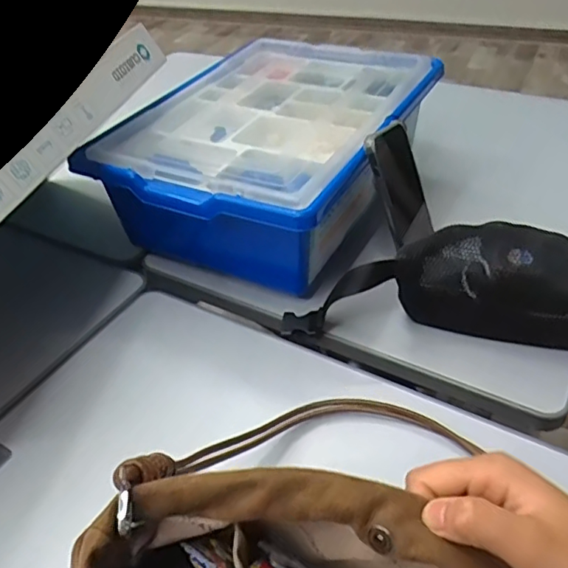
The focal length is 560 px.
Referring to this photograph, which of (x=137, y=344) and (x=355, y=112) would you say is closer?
(x=137, y=344)

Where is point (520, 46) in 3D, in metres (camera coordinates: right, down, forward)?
(0.984, -0.990, 2.314)

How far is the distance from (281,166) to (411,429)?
0.292m

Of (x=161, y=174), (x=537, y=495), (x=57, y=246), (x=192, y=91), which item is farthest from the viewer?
(x=192, y=91)

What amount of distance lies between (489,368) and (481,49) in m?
2.338

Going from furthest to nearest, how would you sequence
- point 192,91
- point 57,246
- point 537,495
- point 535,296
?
point 192,91
point 57,246
point 535,296
point 537,495

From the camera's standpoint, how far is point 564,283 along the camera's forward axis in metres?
0.470

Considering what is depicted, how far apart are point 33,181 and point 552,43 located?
2.305m

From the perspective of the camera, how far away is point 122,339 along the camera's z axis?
0.569 m

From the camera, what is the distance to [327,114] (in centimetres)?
64.9

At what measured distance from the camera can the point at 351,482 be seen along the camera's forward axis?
11.24 inches

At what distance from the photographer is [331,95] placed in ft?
2.264

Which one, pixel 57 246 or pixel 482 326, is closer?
pixel 482 326

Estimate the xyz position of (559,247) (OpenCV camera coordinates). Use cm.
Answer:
(24.1, -3.2, 48.7)

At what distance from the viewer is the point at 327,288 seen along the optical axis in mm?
615

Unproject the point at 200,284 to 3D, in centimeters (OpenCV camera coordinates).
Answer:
(-9.5, 0.0, 63.4)

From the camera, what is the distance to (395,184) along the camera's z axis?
589mm

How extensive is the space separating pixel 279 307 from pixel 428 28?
2.475 meters

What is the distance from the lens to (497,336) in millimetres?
526

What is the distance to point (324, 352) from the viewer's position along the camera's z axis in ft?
1.867

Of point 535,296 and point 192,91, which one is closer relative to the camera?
point 535,296

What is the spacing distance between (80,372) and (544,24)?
7.983 feet

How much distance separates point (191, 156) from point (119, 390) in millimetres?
257
